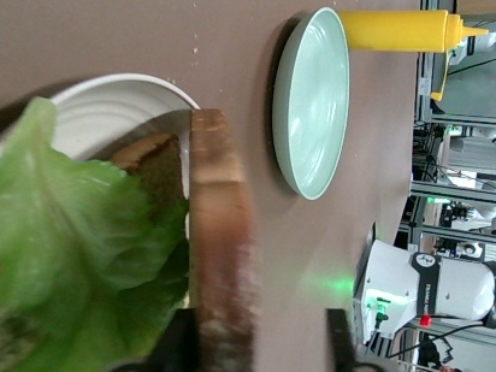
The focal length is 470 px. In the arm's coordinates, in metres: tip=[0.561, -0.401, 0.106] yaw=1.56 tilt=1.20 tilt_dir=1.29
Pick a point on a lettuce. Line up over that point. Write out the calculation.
Lettuce: at (82, 248)
Going straight down, the gripper lands at: (98, 289)
Offset right in the image ≈ 0.001 m
Offset up in the image ≈ 0.018 m
Image right, in the arm's axes = (cos(yaw), sin(yaw)) = (cos(1.56), sin(1.56)) = (0.011, 1.000)
Image up, in the arm's axes = (-sin(yaw), cos(yaw)) = (-1.000, 0.011)
Move = offset right * image right + offset up * image up = 0.001 * (0.011, 1.000) + 0.018 * (-1.000, 0.011) = (-0.018, 0.001) m
New position = tip + move = (0.561, -0.401) + (-0.018, 0.001) = (0.543, -0.400) m
Distance to move = sqrt((-0.018)^2 + 0.001^2) = 0.018 m
Lined up already (within 0.02 m)? 0.018 < 0.02, so yes
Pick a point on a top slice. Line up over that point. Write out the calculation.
Top slice: at (220, 260)
Going straight down, the gripper lands at: (98, 289)
Offset right in the image ≈ -0.011 m (as if seen from straight overhead; perspective puts the point's pixel right of the landing spot)
Offset up in the image ≈ 0.035 m
Image right, in the arm's axes = (cos(yaw), sin(yaw)) = (cos(1.56), sin(1.56)) = (0.011, 1.000)
Image up, in the arm's axes = (-sin(yaw), cos(yaw)) = (-1.000, 0.011)
Move = offset right * image right + offset up * image up = -0.011 * (0.011, 1.000) + 0.035 * (-1.000, 0.011) = (-0.035, -0.011) m
New position = tip + move = (0.561, -0.401) + (-0.035, -0.011) = (0.526, -0.412) m
Distance to move = sqrt((-0.035)^2 + (-0.011)^2) = 0.037 m
Lined up already (within 0.02 m)? 0.037 >= 0.02, so no
